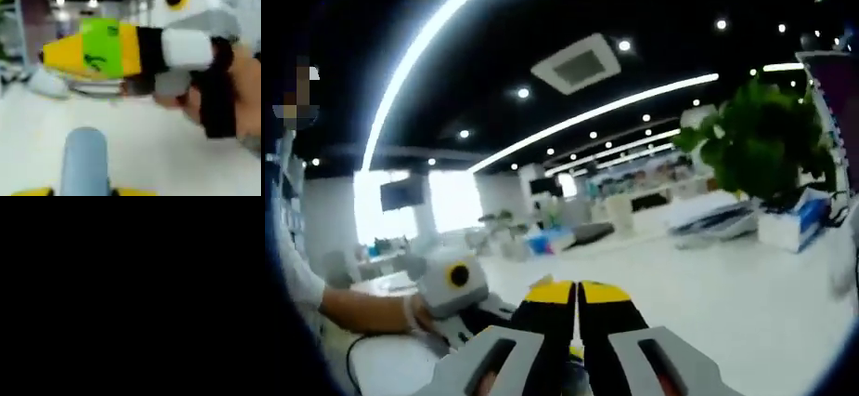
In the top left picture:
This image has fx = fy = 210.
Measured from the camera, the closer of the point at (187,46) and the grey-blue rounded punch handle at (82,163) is the grey-blue rounded punch handle at (82,163).
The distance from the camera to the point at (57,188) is 138mm.
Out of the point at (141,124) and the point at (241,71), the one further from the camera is the point at (141,124).
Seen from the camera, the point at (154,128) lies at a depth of 264mm.
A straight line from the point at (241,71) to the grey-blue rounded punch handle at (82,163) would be 147mm long.
